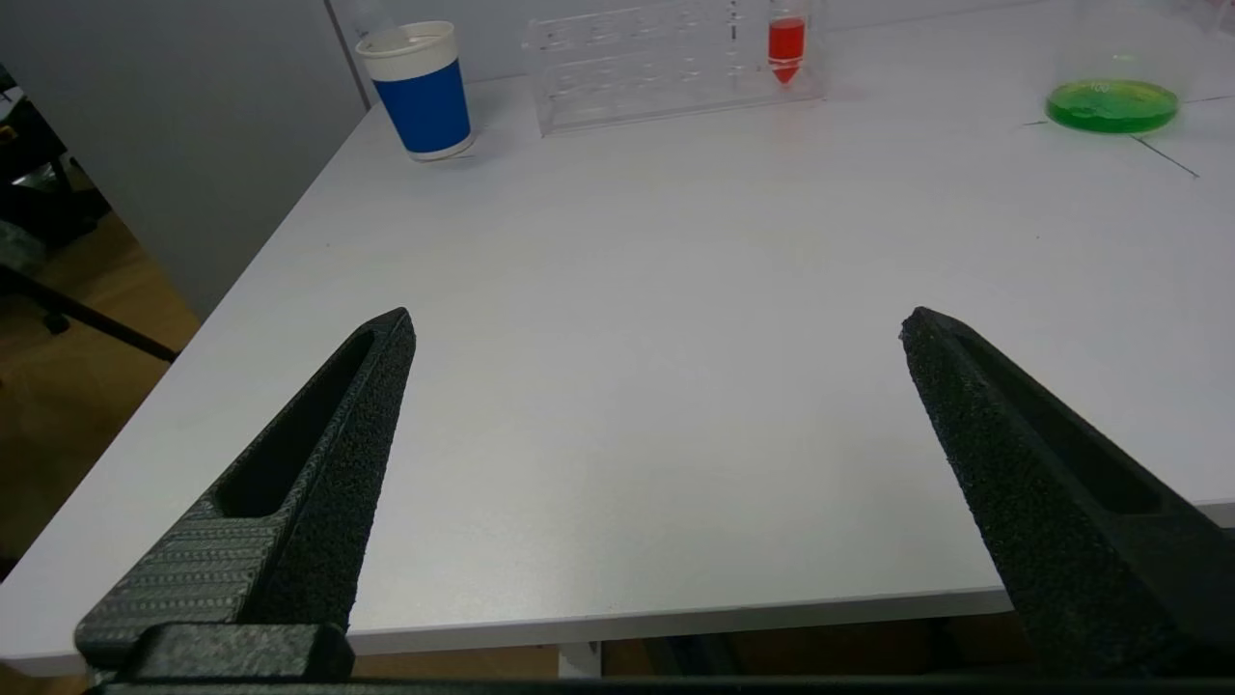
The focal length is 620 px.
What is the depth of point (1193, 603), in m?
0.061
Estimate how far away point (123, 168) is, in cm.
82.1
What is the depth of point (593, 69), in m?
0.538
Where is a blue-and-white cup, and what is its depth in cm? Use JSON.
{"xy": [409, 54], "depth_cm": 46.7}
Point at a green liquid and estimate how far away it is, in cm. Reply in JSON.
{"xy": [1095, 104], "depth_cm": 40.8}
